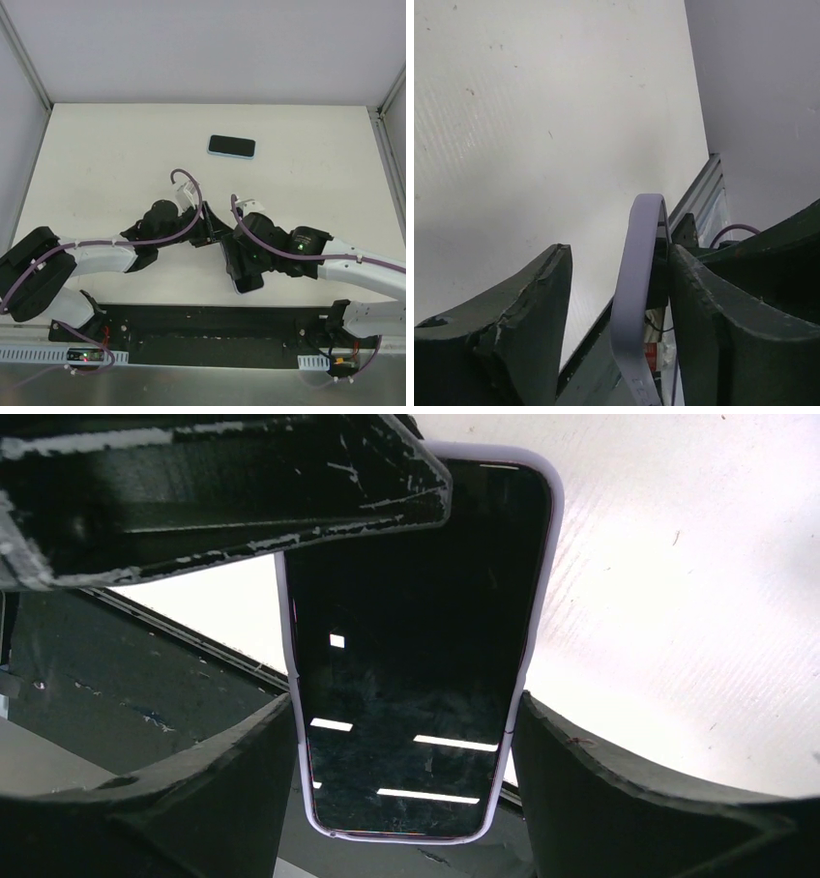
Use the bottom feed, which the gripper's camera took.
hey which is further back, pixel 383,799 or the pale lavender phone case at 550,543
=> Pixel 383,799.
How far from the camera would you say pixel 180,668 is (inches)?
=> ~11.3 in.
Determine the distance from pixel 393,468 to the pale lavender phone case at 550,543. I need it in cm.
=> ~5.3 cm.
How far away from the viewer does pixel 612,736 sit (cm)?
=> ~24.9 cm.
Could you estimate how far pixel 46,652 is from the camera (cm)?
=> ~30.3 cm.
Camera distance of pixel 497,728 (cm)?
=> ~14.7 cm.
